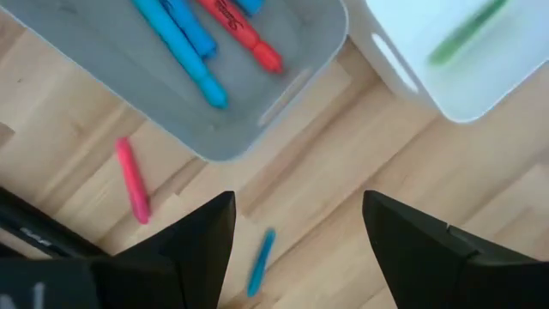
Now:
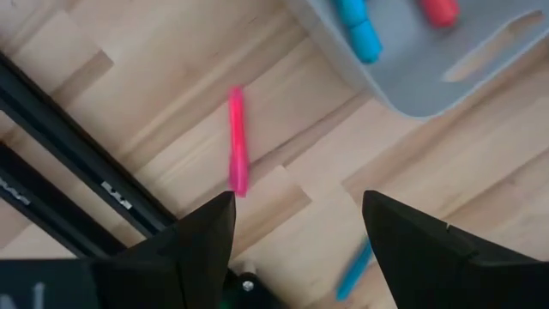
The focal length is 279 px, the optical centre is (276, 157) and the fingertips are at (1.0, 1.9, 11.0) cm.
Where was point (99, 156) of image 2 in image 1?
[16, 207]
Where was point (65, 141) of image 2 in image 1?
out of view
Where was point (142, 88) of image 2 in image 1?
[44, 148]
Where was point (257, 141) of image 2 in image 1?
[150, 177]
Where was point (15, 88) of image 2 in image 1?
out of view
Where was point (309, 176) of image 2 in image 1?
[200, 199]
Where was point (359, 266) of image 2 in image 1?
[260, 265]
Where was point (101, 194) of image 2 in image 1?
[21, 237]
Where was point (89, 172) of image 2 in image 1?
[7, 221]
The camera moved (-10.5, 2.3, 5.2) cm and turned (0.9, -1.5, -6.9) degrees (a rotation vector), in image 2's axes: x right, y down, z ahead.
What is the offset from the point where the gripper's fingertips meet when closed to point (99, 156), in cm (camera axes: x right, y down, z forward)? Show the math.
Same point in image 1: (16, 207)
Lens distortion: small
With the camera's turn undone = (16, 207) rotated by (-0.9, 1.5, 6.9) degrees = (25, 180)
Parallax in x = 25 - 99 = -74 px
Pixels from centre = 25 - 276 = -251 px
Depth = (focal length × move right - pixels from centre × move ahead) / parallax = (279 × (-10.5) - (-251) × 5.2) / (-74) = (-2929.5 - (-1305.2)) / (-74) = -1624.3 / (-74) = 21.9 cm
Right of the camera = (x - centre x) × depth / focal length = (99 - 276) × 21.9 / 279 = -13.9 cm
Down from the camera = (y - centre y) × depth / focal length = (156 - 157) × 21.9 / 279 = -0.1 cm
Offset = (right, down, depth) - fingertips = (-13.9, -0.1, 21.9) - (1.0, 1.9, 11.0) = (-14.9, -2.0, 10.9) cm
Between the fingers? no
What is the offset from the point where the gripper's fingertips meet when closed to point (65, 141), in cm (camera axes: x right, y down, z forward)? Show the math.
Same point in image 1: out of view, so can't triangulate
Estimated depth ≈ 19.9 cm
Right of the camera ≈ -15.3 cm
Down from the camera ≈ -1.2 cm
Offset = (right, down, depth) - fingertips = (-15.3, -1.2, 19.9) - (1.0, 1.9, 11.0) = (-16.3, -3.1, 8.9) cm
Between the fingers? no
